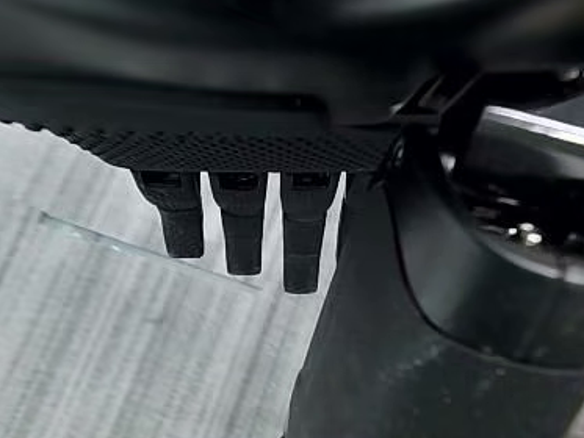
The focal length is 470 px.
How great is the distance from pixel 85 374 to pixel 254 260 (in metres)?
0.382

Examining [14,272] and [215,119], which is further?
[14,272]

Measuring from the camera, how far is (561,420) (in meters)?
0.064

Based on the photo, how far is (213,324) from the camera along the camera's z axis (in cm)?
49.7

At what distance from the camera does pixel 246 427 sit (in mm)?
470

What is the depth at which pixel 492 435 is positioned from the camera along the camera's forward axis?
0.216 feet

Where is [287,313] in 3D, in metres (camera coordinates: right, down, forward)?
(-0.006, 0.103, 0.503)

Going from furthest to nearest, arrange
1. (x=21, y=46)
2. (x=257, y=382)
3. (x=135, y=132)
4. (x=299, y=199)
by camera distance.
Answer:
1. (x=257, y=382)
2. (x=299, y=199)
3. (x=135, y=132)
4. (x=21, y=46)

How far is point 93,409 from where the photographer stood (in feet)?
1.539

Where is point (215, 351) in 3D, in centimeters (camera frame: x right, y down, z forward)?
(-8.2, 14.0, 48.9)

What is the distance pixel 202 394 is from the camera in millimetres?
477

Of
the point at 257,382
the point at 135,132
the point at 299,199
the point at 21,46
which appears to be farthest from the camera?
the point at 257,382

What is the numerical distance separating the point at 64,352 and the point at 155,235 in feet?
0.504

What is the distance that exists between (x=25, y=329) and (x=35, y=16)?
52.6 centimetres

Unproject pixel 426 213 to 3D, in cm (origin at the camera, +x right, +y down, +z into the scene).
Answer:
(1.7, -0.1, 6.1)

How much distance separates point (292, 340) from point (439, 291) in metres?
0.452

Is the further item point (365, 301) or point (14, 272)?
point (14, 272)

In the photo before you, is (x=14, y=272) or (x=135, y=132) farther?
(x=14, y=272)

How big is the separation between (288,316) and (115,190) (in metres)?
0.242

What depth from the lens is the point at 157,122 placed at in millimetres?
66

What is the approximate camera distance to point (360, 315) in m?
0.071

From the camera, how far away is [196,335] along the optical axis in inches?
19.42

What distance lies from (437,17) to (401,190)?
22mm
